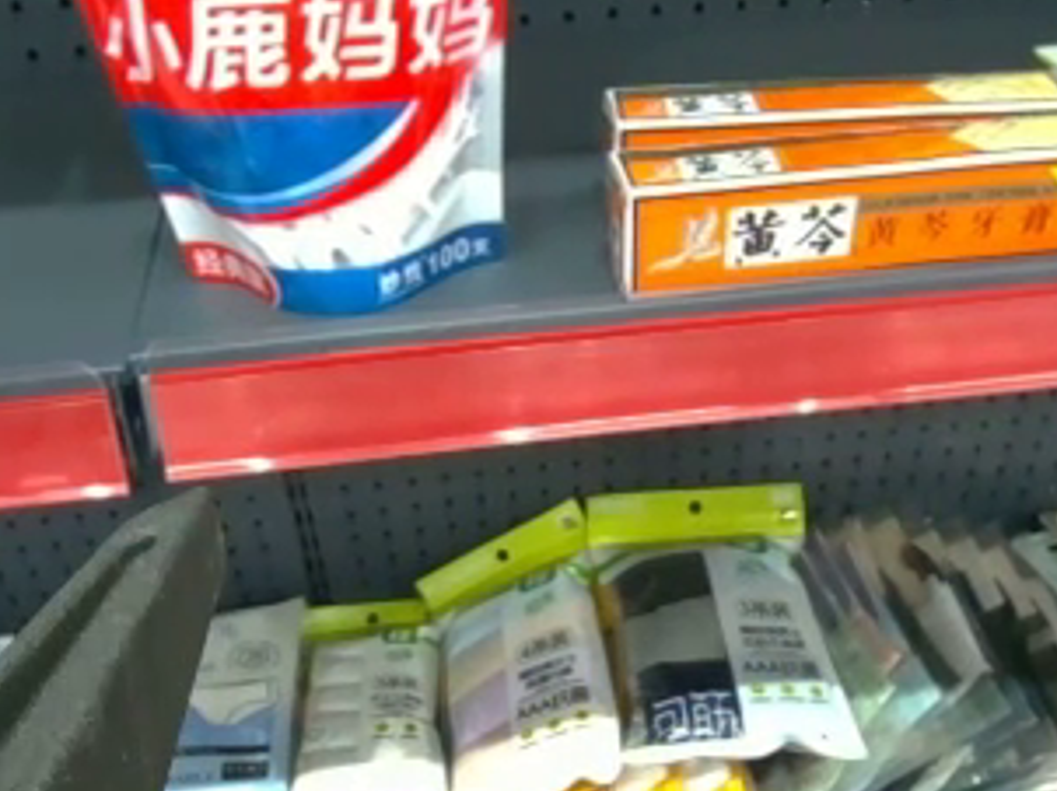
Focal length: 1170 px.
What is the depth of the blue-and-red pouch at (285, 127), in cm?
40.4
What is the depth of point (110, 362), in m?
0.42
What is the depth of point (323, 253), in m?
0.42
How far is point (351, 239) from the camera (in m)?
0.42
